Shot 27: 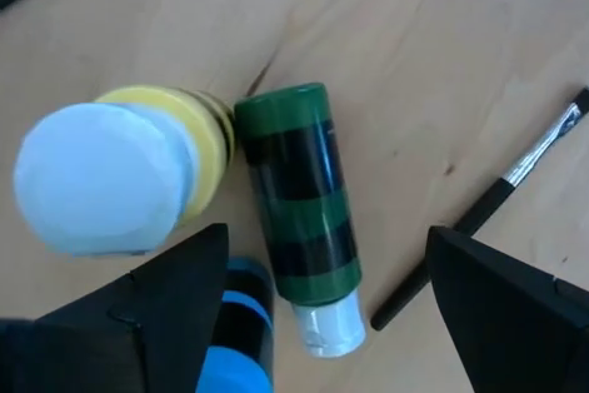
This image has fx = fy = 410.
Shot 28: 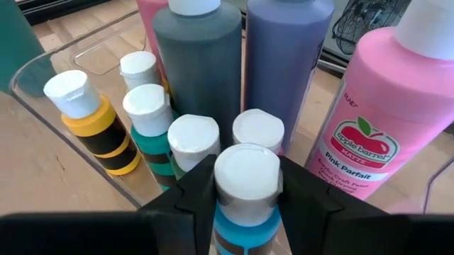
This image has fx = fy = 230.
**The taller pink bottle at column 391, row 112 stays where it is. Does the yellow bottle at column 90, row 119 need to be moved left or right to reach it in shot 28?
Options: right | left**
right

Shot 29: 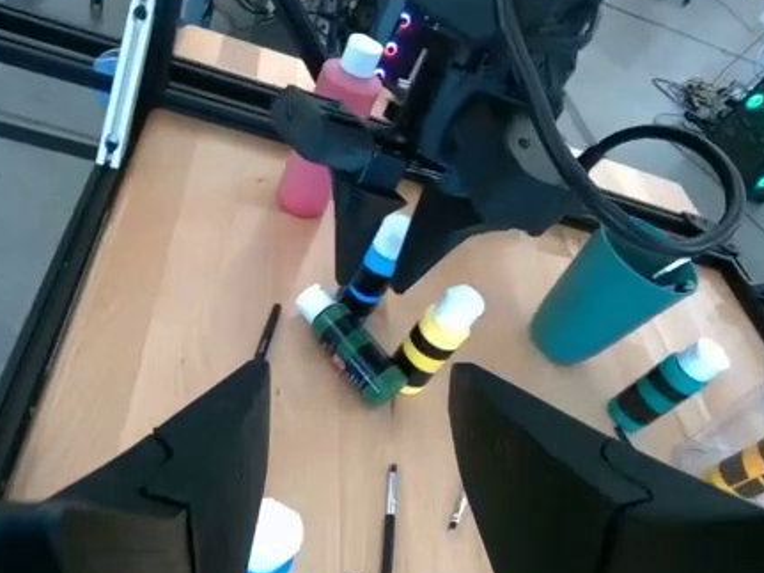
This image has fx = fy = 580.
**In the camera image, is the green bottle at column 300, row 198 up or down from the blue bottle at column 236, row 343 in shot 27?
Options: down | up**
up

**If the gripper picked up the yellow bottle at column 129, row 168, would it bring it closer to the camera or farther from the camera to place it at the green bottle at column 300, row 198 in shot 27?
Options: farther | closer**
farther

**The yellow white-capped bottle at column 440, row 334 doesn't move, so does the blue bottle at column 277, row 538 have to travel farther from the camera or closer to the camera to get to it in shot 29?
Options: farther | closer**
farther

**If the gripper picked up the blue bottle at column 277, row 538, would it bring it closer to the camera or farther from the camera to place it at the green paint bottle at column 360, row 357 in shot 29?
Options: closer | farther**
farther

